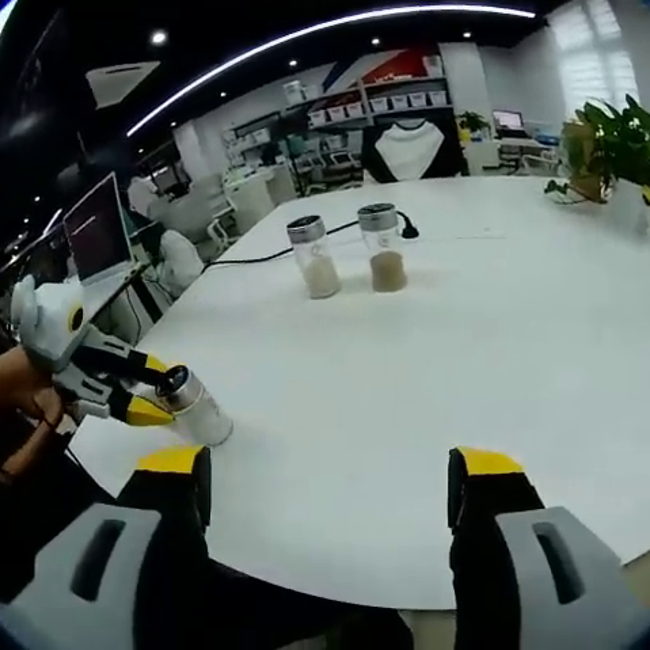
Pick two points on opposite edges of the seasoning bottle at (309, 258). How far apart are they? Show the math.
Actual size ≈ 5.1 cm
Opposite edges: (297, 262), (329, 252)
Size in pixels = √((329 - 297)² + (262 - 252)²) = 34 px
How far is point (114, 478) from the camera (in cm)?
25.1
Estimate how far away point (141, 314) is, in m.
1.660
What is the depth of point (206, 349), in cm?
42.3
